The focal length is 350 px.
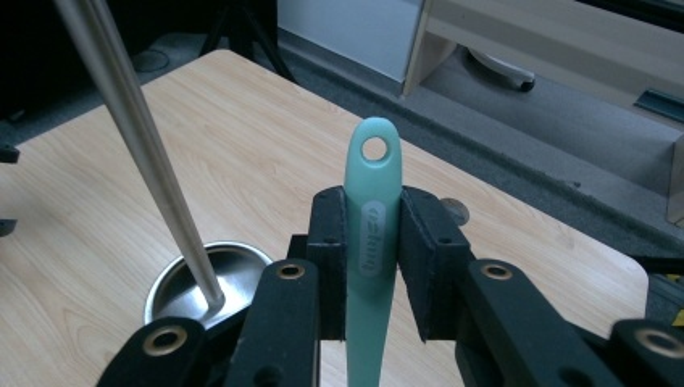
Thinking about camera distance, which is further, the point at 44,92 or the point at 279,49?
the point at 279,49

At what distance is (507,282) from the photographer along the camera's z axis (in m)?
0.065

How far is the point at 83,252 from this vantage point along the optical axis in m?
0.405

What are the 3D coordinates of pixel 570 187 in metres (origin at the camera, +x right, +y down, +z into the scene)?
(0.912, -0.021, 1.388)

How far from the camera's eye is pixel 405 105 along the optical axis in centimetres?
163.4

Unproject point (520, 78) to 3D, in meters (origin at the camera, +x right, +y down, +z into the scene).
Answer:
(0.898, -0.577, 1.751)

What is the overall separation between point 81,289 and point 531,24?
1.417 metres

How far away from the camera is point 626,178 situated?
1.443 m

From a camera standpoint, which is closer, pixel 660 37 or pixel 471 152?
pixel 660 37

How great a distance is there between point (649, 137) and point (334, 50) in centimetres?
154.3

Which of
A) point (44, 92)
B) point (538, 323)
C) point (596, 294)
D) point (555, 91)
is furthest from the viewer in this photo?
point (555, 91)

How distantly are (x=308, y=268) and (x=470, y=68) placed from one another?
2058 mm

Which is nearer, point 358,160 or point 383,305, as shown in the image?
point 358,160

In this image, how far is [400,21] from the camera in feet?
4.726

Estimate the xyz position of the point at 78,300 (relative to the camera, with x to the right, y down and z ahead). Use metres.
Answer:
(-0.279, 0.115, 0.369)

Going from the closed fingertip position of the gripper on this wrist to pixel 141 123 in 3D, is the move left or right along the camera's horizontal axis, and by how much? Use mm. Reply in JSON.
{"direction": "left", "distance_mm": 115}

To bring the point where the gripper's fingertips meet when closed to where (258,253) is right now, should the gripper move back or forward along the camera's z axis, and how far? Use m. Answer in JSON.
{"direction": "forward", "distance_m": 0.305}

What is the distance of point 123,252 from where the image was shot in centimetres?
40.9

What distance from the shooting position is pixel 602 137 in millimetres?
1600

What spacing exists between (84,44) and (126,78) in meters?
0.021

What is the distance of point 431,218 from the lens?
3.36 inches

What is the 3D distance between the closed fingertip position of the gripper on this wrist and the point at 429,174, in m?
0.438

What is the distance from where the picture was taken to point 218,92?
61.4 centimetres

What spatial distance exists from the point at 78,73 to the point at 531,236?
176.4cm

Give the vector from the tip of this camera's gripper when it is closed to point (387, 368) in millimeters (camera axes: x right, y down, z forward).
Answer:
(38, 171, 241)

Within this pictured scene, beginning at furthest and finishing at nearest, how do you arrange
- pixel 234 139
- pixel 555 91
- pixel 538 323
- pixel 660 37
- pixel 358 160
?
1. pixel 555 91
2. pixel 660 37
3. pixel 234 139
4. pixel 358 160
5. pixel 538 323

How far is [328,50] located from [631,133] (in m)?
1.500
